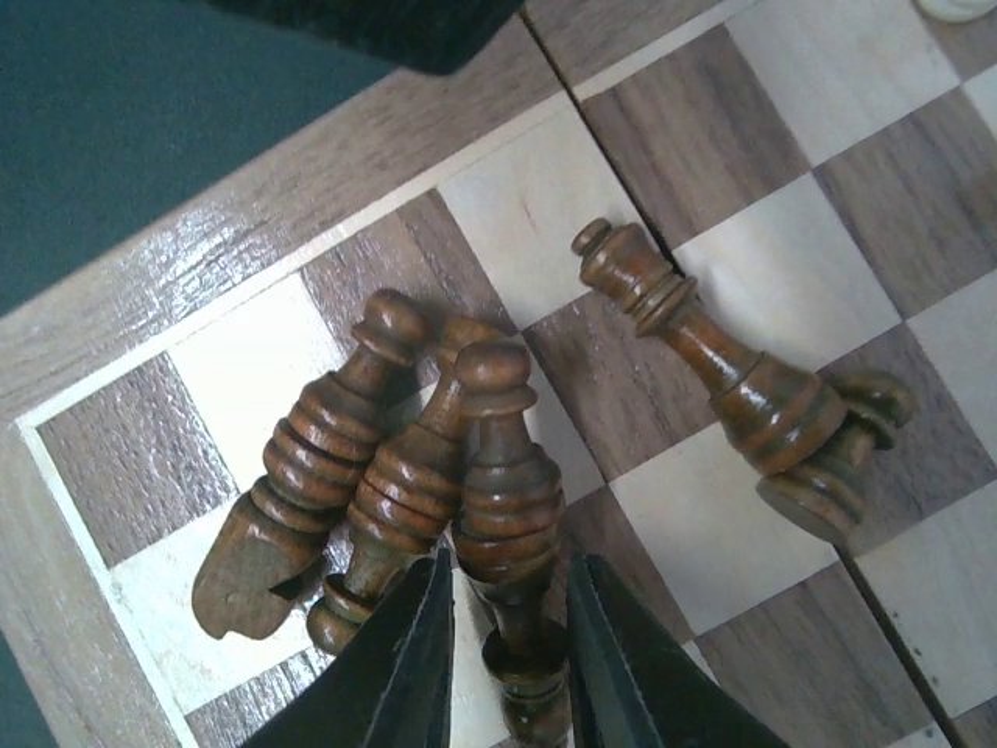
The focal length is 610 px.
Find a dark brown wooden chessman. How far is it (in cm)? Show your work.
Location: (320, 448)
Opposite edges: (220, 636), (403, 294)
Size in the image = sqrt((403 - 220)^2 + (636 - 294)^2) = 388 px
True size ≈ 6.4 cm
Distance from the camera = focal length * true size / size in the image = 610 * 6.4 / 388 = 10.1 cm
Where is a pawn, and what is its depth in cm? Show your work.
Location: (407, 502)
Opposite edges: (368, 467), (454, 513)
Size in the image = sqrt((454 - 368)^2 + (513 - 467)^2) = 98 px
True size ≈ 1.5 cm
Distance from the camera = focal length * true size / size in the image = 610 * 1.5 / 98 = 9.3 cm
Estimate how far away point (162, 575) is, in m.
0.11
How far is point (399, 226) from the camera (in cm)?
11.1
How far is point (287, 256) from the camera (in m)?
0.11
